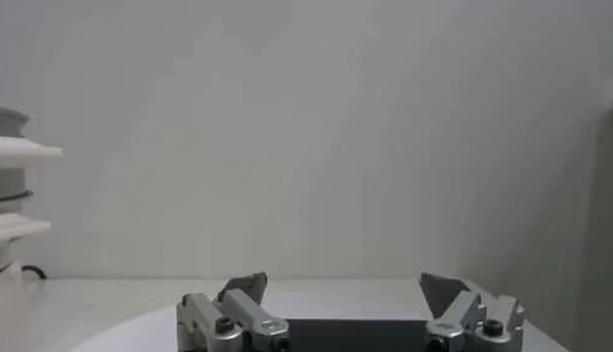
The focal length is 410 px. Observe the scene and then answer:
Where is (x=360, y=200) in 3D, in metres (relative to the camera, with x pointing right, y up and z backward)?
(0.084, -0.038, -0.622)

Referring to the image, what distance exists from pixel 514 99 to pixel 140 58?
22.43 inches

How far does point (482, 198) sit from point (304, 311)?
0.338 metres

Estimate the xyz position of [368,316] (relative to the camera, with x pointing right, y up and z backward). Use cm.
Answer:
(7.4, -16.6, -47.0)

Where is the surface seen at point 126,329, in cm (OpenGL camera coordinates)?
(-16.2, -13.9, -36.9)

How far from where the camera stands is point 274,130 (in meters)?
0.615

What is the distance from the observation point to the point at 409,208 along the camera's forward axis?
0.624 m

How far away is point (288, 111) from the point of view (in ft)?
2.012

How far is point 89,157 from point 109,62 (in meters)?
0.143

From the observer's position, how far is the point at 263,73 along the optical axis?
2.000 feet

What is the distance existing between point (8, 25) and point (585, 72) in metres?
0.867

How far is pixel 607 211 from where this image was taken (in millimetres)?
627

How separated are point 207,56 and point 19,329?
1.346 feet

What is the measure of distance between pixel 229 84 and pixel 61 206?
0.311 metres

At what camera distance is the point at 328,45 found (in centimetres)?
60.7

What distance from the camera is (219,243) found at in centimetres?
62.4

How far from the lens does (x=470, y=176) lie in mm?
622

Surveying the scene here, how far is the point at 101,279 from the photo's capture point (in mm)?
614
